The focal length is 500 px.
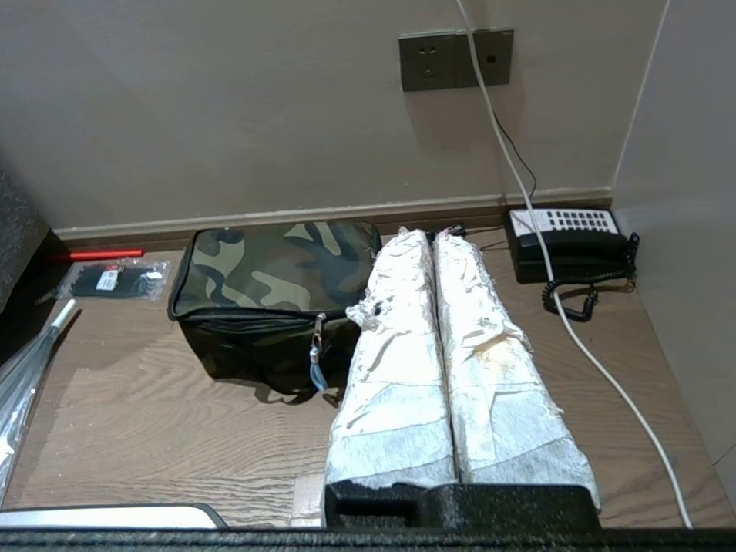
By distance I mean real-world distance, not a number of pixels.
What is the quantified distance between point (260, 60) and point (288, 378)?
502 mm

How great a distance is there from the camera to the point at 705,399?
0.668m

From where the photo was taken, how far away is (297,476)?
734mm

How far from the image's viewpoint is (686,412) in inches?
28.09

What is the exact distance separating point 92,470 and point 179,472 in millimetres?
146

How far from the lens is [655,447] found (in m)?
0.687

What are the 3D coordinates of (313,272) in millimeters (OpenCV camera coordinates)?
(-82, -4, 759)

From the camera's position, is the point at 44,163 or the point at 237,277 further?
the point at 44,163

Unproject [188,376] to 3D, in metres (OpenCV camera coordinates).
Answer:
(-0.311, 0.175, 0.874)

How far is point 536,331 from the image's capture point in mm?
840

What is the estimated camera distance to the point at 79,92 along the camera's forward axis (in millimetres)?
829

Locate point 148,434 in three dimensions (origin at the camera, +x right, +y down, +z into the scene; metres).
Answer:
(-0.354, 0.256, 0.813)

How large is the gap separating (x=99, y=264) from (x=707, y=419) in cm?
114.7

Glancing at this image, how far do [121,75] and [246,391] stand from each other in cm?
54.7

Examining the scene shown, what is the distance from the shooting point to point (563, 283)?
33.75 inches

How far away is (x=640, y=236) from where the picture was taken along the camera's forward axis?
2.774 feet

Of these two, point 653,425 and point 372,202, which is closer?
point 653,425

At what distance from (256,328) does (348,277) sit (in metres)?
0.153

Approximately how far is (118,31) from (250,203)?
361 millimetres

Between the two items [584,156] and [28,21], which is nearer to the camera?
[28,21]

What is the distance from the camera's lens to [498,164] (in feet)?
3.010
